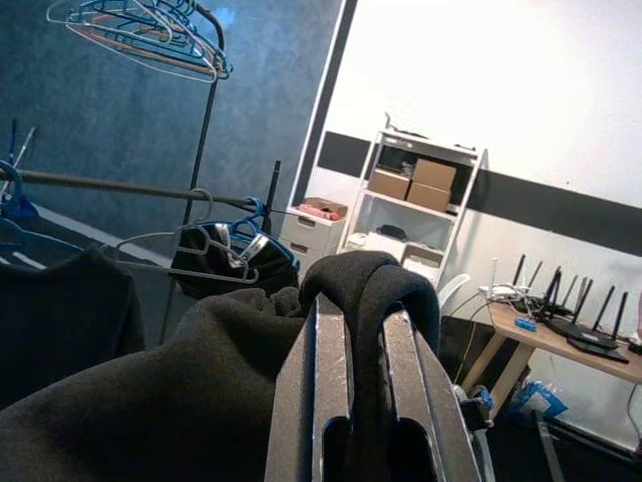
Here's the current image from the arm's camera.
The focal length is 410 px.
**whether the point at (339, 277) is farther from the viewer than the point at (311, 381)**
yes

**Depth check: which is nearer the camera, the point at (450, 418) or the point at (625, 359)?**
point at (450, 418)

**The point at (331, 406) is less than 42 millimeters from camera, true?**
no

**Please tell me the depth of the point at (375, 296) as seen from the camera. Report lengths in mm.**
87

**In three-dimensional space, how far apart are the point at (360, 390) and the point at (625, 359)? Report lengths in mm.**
1480

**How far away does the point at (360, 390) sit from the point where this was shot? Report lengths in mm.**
79

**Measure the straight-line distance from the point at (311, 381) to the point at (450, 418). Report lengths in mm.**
25

